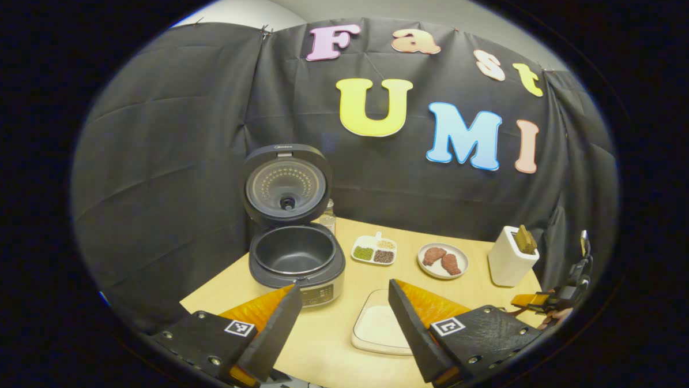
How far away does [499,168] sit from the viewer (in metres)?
0.681

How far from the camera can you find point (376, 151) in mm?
815

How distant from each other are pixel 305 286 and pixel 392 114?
0.809 metres

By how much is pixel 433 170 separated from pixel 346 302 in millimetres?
714

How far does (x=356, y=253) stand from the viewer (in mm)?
658

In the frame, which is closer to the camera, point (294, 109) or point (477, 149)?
point (477, 149)

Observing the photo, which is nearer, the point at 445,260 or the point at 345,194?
the point at 445,260

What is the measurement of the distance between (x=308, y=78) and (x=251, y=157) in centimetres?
70.5

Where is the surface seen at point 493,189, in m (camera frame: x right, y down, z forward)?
(0.769, -0.031, 0.720)

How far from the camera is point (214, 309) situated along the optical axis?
12.61 inches

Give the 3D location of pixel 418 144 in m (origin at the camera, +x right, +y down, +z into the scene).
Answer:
(0.337, -0.259, 0.762)

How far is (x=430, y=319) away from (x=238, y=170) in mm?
1081

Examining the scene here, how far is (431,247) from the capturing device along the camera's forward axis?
682mm

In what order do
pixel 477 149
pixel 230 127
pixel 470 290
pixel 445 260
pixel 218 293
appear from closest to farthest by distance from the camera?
pixel 218 293
pixel 470 290
pixel 445 260
pixel 477 149
pixel 230 127

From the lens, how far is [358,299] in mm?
455

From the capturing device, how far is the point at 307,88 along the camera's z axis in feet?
2.588

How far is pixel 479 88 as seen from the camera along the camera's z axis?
1.859ft

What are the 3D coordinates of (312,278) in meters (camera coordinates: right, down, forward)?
(-0.069, 0.208, 0.357)

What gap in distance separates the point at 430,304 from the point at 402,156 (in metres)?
0.788

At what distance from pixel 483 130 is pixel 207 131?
52.98 inches

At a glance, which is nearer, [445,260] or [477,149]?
[445,260]

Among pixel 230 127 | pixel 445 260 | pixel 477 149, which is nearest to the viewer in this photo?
pixel 445 260

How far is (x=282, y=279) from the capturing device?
0.348 m
